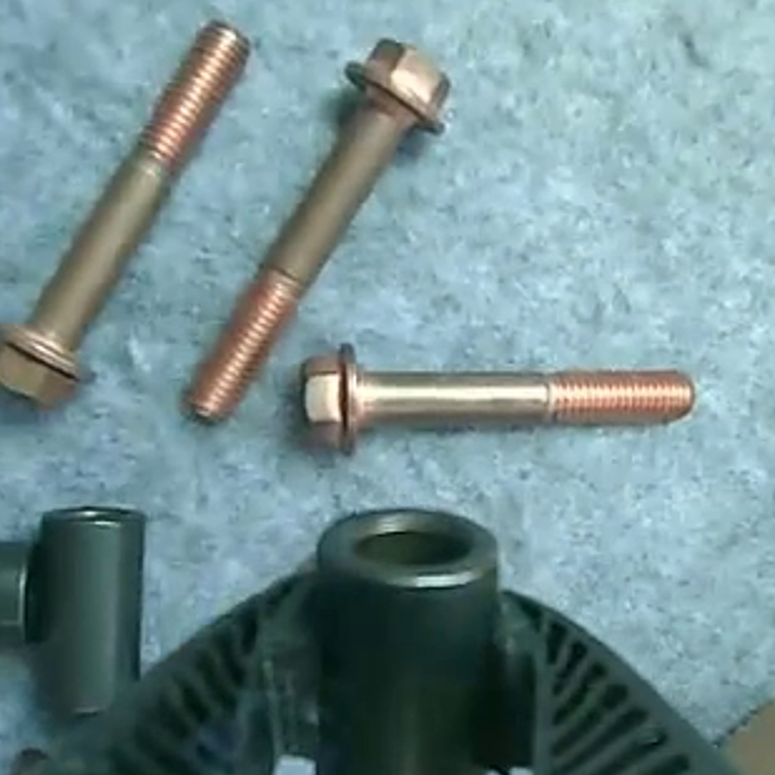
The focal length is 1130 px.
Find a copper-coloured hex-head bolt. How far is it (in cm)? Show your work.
Position in the image: (31, 359)
Edges: (14, 390), (204, 28)
Size in the image = √((204 - 14)² + (390 - 28)²) = 409 px
True size ≈ 7.3 cm
Depth = focal length × true size / size in the image = 1130 × 7.3 / 409 = 20.2 cm
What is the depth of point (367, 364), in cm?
21.6
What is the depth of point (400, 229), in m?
0.216
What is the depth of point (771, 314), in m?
0.228
